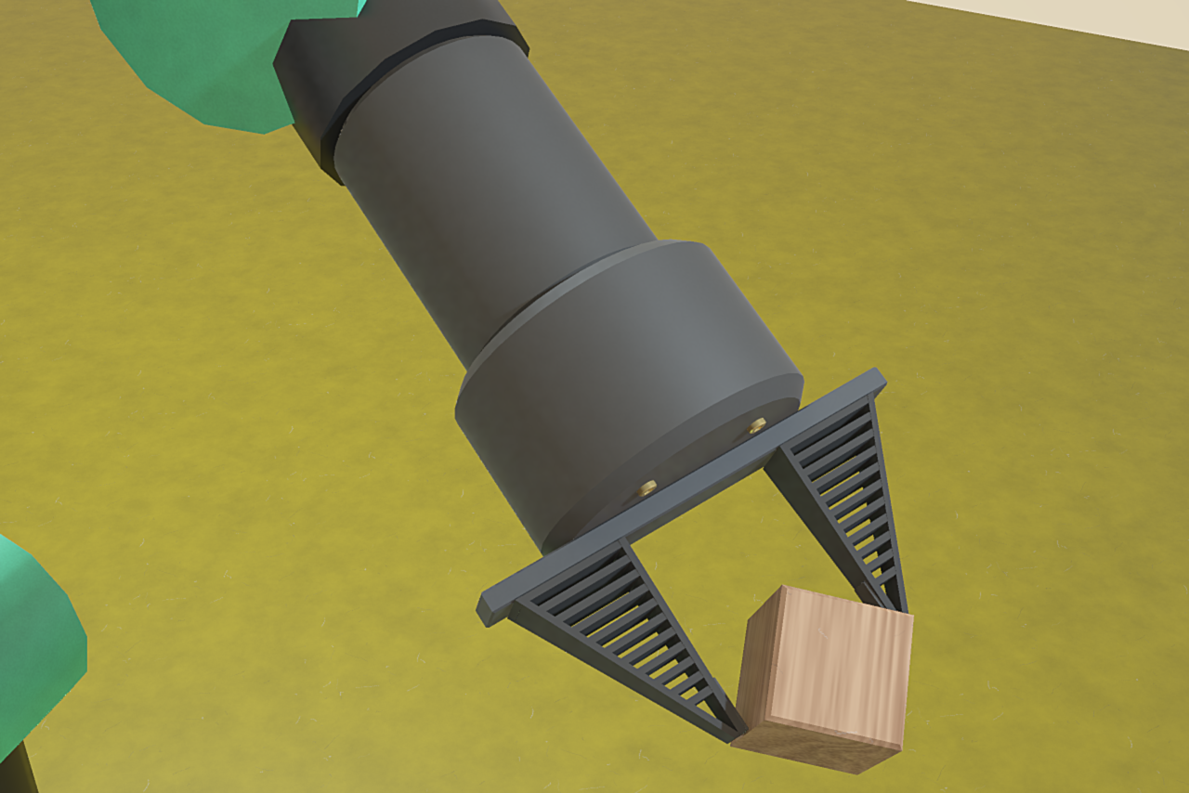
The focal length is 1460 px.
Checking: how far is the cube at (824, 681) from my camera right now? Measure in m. ~0.345 m.
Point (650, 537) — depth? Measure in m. ~2.361 m.
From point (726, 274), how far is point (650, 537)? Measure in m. ~2.001 m.
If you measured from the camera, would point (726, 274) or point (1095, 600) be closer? Point (726, 274).
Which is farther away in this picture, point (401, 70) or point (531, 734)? Point (531, 734).
